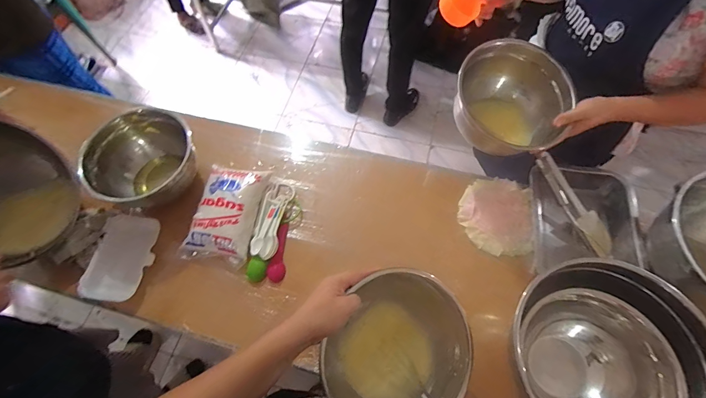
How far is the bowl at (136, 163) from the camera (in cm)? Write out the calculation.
Endpoints: (77, 158), (195, 158)
True size ≈ 24.6 cm
Apparent size = 195 - 77 = 118 px
Focal length ≈ 340 px
Depth = focal length * true size / apparent size = 340 * 24.6 / 118 = 70.9 cm
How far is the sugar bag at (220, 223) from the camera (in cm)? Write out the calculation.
Endpoints: (266, 170), (237, 268)
True size ≈ 20.8 cm
Apparent size = sqrt((266 - 237)^2 + (268 - 170)^2) = 102 px
Depth = focal length * true size / apparent size = 340 * 20.8 / 102 = 69.3 cm
